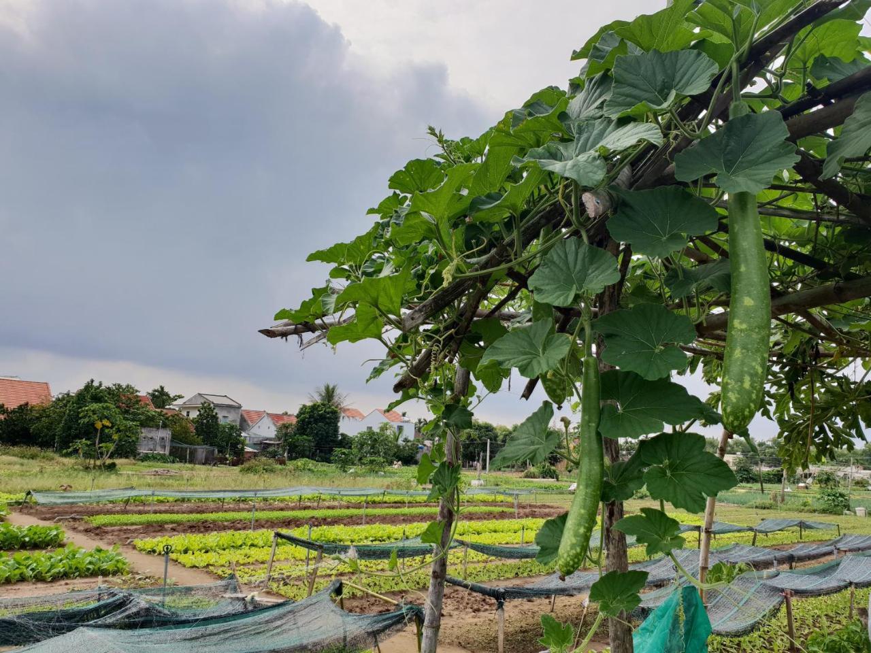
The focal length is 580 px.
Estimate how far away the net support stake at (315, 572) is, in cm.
466.2
